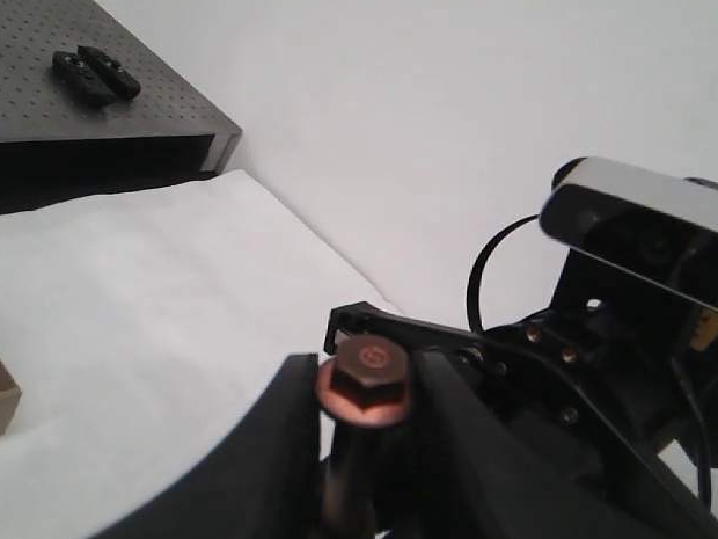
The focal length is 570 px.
Operator: Is it more than 0.27 m from the camera to point (17, 380)? Return a boolean.
Robot: True
Operator: Is it more than 1.1 m from the camera to point (694, 17)? Return a boolean.
Robot: False
Operator: Is it more than 0.04 m from the camera to point (236, 507)? Return a boolean.
Robot: True
Operator: Is it more than 0.077 m from the camera to point (624, 317)? Return a boolean.
Robot: True
Operator: Is it more than 0.1 m from the camera to point (243, 522)? Return a boolean.
Robot: False
Operator: Is it more than 1 m from the camera to point (689, 101)? Return a boolean.
Robot: False
